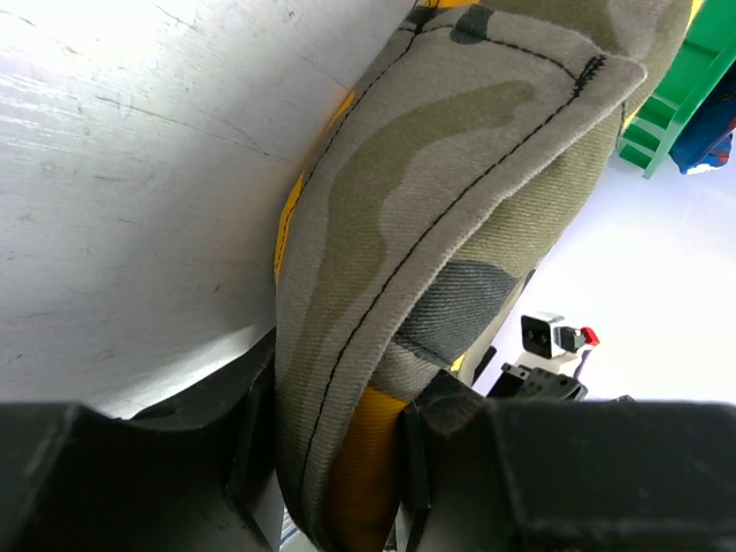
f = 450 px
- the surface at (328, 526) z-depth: 9cm
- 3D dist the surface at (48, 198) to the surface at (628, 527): 9cm
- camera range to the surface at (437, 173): 8cm
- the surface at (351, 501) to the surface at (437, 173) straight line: 6cm
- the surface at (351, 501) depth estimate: 9cm
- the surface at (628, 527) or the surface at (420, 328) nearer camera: the surface at (628, 527)
